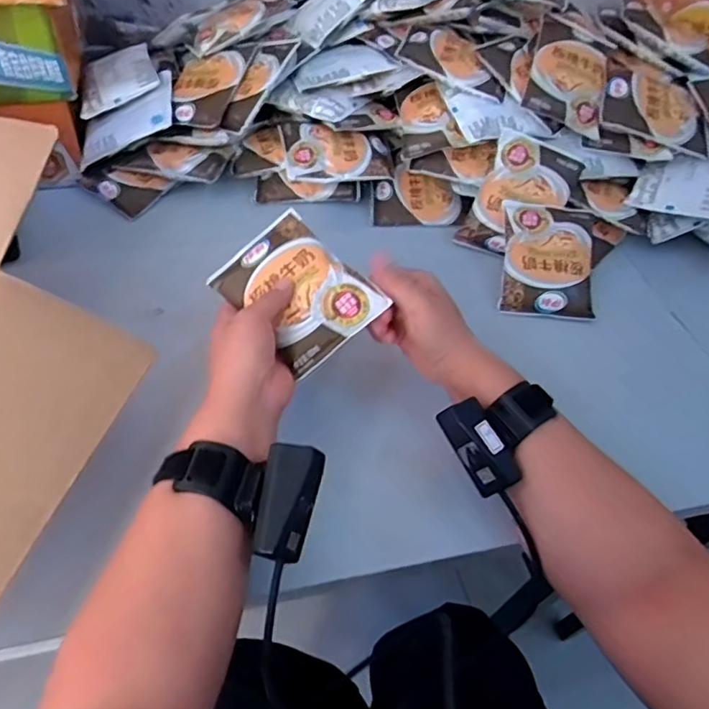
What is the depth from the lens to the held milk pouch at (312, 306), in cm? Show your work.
Edges: (252, 240), (348, 341)
Actual size across the line of sight ≈ 11.6 cm
Apparent size = √((348 - 252)² + (341 - 240)²) = 139 px
Focal length ≈ 570 px
Depth = focal length × actual size / apparent size = 570 × 11.6 / 139 = 47.6 cm
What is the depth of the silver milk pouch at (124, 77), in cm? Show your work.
Edges: (82, 100), (157, 69)
Actual size across the line of sight ≈ 9.8 cm
Apparent size = √((157 - 82)² + (100 - 69)²) = 81 px
Depth = focal length × actual size / apparent size = 570 × 9.8 / 81 = 69.0 cm
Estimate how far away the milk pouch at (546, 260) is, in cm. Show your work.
Edges: (546, 207), (546, 316)
Actual size across the line of sight ≈ 11.7 cm
Apparent size = 316 - 207 = 109 px
Depth = focal length × actual size / apparent size = 570 × 11.7 / 109 = 61.2 cm
